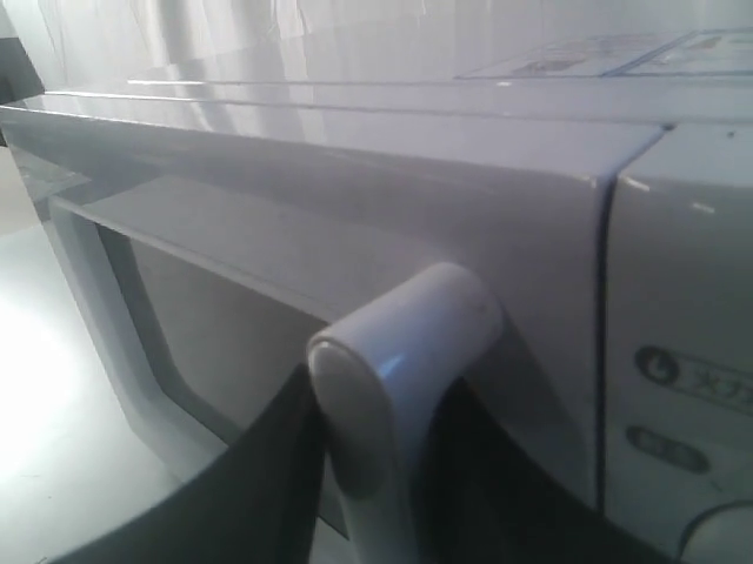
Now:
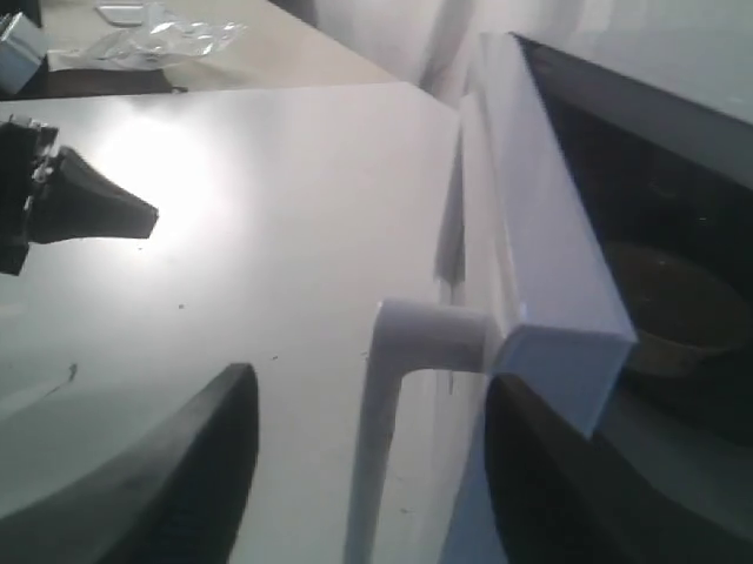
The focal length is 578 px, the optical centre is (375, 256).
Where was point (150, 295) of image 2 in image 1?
out of view
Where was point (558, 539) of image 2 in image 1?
on the gripper
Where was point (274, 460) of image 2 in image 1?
out of view
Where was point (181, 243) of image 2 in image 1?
out of view
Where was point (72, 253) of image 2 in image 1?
out of view
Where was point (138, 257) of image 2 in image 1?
out of view
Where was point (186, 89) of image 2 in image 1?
out of view
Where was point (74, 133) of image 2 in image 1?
out of view
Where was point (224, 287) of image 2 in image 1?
out of view
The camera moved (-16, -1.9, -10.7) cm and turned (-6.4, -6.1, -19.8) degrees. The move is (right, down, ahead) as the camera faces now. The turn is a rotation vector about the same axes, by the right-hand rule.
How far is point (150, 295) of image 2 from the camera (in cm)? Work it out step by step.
Same point in image 1: out of view, so can't triangulate
Depth by eye ≈ 57.1 cm
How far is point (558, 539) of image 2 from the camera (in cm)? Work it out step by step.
Same point in image 1: it moves with the camera, so can't triangulate
Depth by eye ≈ 8.0 cm
